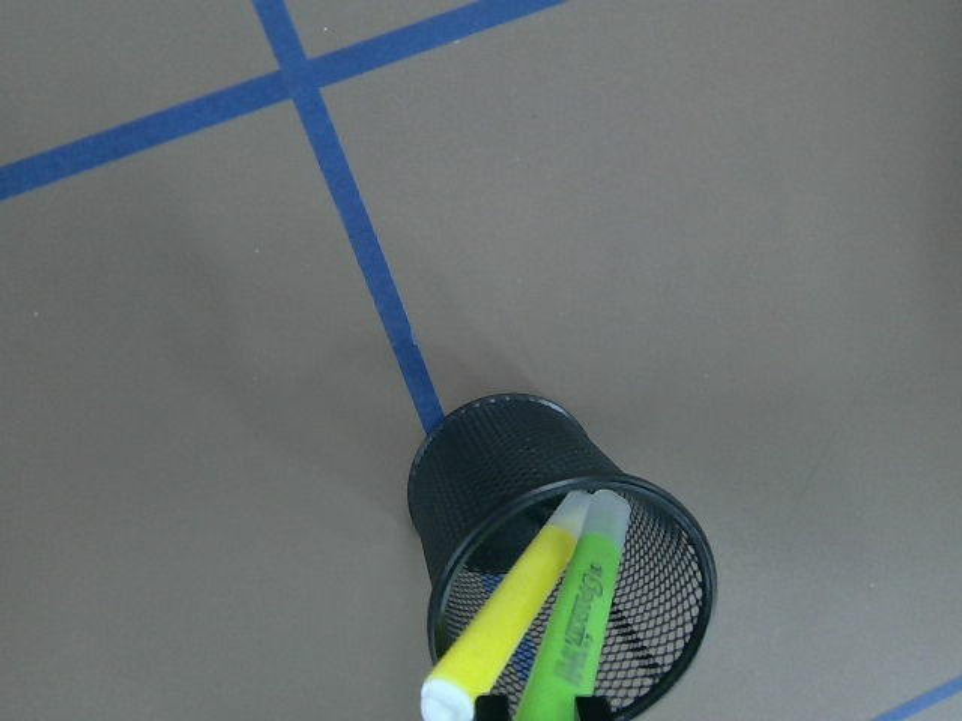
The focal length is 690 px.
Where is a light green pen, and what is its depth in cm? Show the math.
Pixel: (568, 654)
Edges: (557, 603), (607, 620)
Span in the image = sqrt((607 - 557)^2 + (620 - 603)^2) = 53 px
Actual span ≈ 1.3 cm
Distance from the camera = focal length * actual span / span in the image = 690 * 1.3 / 53 = 16.9 cm
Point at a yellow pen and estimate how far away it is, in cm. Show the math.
Pixel: (475, 660)
Edges: (490, 597), (531, 623)
Span in the image = sqrt((531 - 490)^2 + (623 - 597)^2) = 49 px
Actual span ≈ 1.2 cm
Distance from the camera = focal length * actual span / span in the image = 690 * 1.2 / 49 = 16.9 cm
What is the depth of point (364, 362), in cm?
27.3
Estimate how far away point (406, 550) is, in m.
0.296
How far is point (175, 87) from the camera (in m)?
0.238
